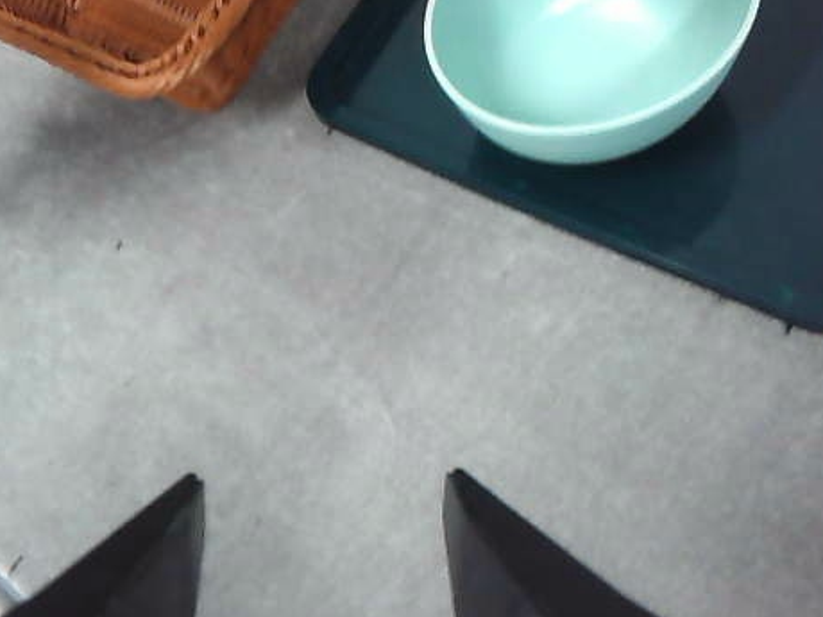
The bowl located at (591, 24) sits 30.4 cm from the gripper's fingertips.
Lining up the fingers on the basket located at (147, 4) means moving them 9.9 cm to the left and 6.5 cm up.
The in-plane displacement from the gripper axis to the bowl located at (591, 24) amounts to 11.9 cm to the right and 5.9 cm up.
